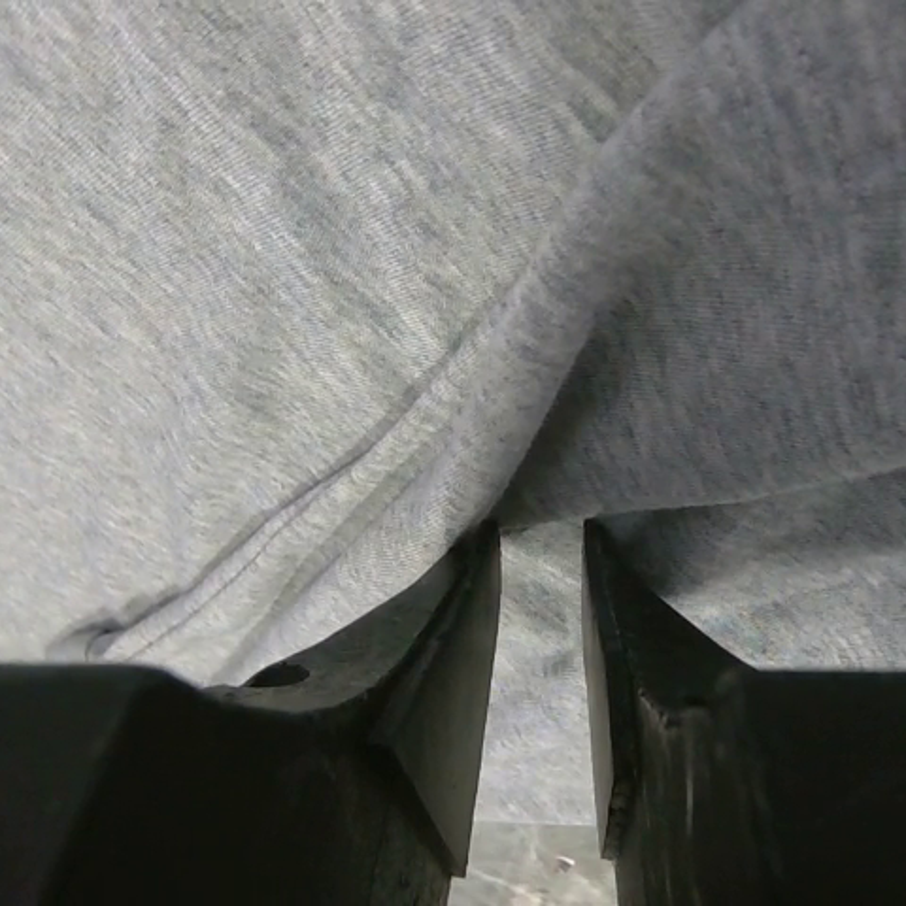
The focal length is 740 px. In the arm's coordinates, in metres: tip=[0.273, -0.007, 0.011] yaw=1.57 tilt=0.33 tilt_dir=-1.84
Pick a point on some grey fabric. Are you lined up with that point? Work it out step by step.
Grey fabric: at (774, 284)
Where the gripper would land: (540, 538)
Gap right in the image: about 0.034 m
Gap up in the image: about 0.066 m
Image right, in the arm's axes = (cos(yaw), sin(yaw)) = (cos(1.57), sin(1.57)) = (0.001, 1.000)
Image up, in the arm's axes = (-sin(yaw), cos(yaw)) = (-1.000, 0.001)
Move = gap right * image right + gap up * image up = 0.034 * (0.001, 1.000) + 0.066 * (-1.000, 0.001) = (-0.066, 0.034) m
Target = tip + move = (0.273, -0.007) + (-0.066, 0.034) = (0.207, 0.027) m
Length of the move = sqrt((-0.066)^2 + 0.034^2) = 0.074 m
Lined up (within 0.02 m)? 0.074 >= 0.02, so no
